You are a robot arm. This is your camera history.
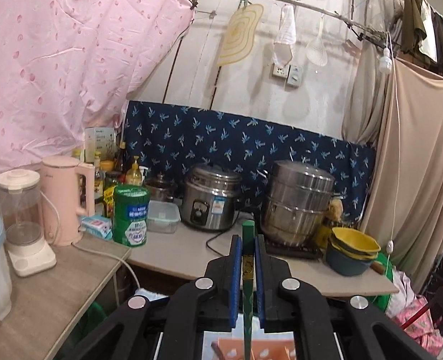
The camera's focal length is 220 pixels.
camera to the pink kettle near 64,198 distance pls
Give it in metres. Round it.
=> 0.50 m
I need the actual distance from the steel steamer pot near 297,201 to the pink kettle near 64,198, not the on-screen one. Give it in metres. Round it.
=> 0.78 m
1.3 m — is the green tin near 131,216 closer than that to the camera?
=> yes
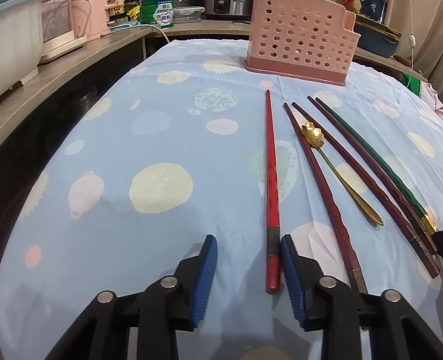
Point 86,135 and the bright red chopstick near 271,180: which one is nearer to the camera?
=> the bright red chopstick near 271,180
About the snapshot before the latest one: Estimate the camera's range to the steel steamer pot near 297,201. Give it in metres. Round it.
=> 0.78 m
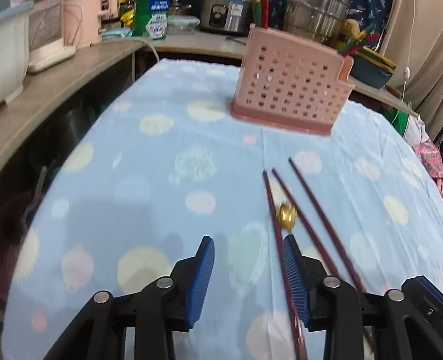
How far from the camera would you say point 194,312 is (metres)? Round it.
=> 0.07 m
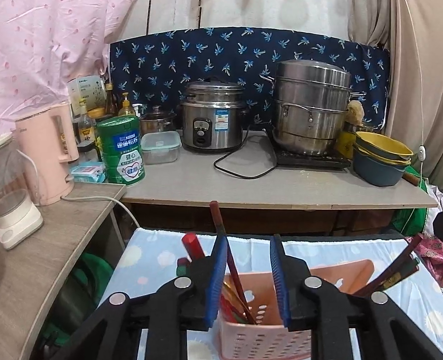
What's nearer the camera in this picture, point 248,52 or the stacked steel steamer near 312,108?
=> the stacked steel steamer near 312,108
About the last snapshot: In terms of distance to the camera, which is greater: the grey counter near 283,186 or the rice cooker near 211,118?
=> the rice cooker
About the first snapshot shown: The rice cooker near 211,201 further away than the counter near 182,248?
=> yes
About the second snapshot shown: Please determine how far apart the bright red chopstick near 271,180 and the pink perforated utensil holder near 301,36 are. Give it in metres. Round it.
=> 0.26 m
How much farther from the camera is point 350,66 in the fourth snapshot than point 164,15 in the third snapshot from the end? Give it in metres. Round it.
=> 0.26 m
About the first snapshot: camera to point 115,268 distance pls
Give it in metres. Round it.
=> 0.52 m
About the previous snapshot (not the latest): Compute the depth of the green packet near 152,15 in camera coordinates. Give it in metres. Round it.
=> 0.54 m
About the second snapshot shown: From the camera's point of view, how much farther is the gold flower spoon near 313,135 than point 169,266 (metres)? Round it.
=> 0.07 m
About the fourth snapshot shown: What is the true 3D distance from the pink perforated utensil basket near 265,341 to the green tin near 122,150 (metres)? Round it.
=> 0.56 m
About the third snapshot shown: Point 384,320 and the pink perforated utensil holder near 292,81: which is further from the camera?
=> the pink perforated utensil holder near 292,81
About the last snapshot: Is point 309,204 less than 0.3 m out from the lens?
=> no
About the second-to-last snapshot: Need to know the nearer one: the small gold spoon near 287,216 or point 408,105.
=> the small gold spoon near 287,216
